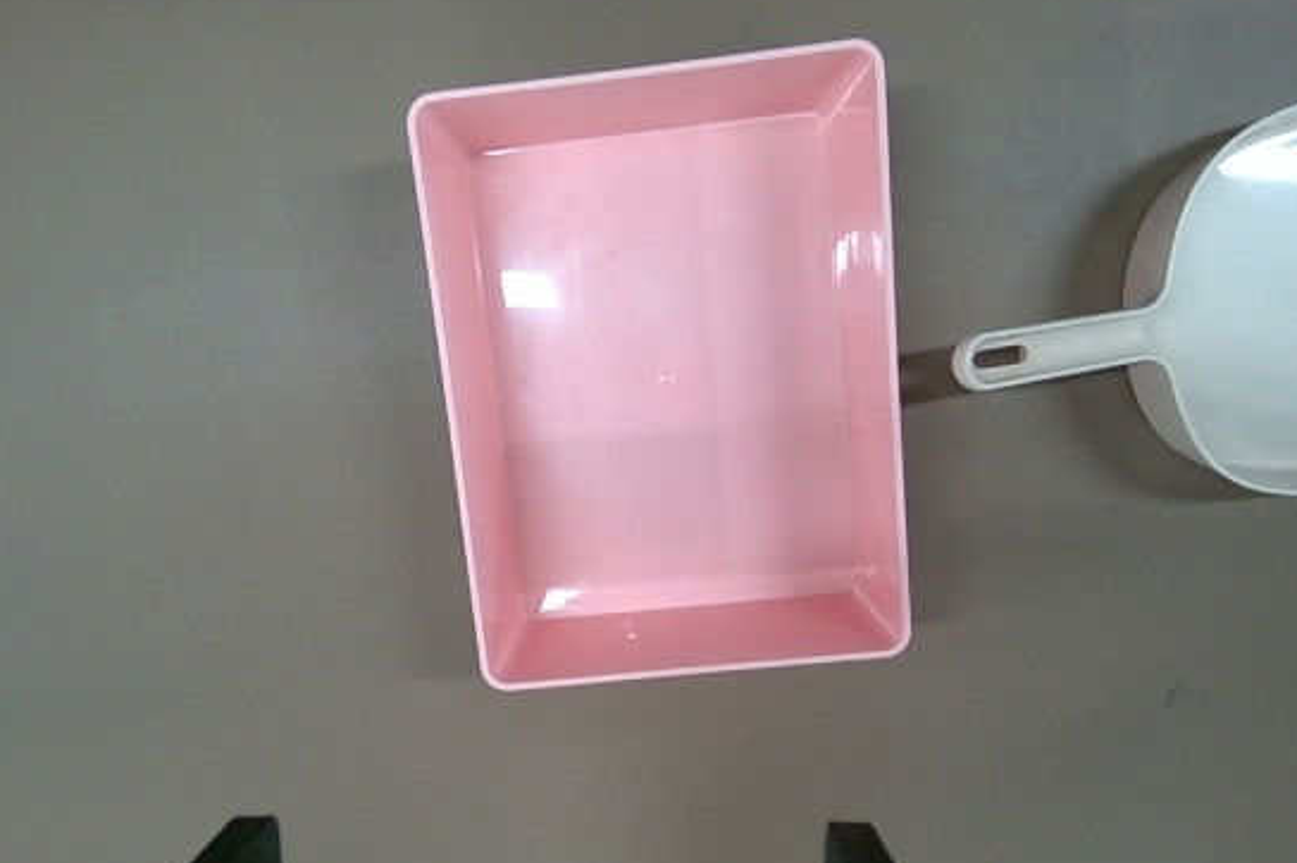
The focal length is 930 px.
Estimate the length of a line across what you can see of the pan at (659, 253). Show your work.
Actual size ≈ 32.2 cm
Edge pixels: (641, 69), (717, 667)
Apparent size = √((717 − 641)² + (667 − 69)²) = 603 px
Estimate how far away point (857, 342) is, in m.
0.539
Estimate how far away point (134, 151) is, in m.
0.567
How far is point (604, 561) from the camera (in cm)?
61.1
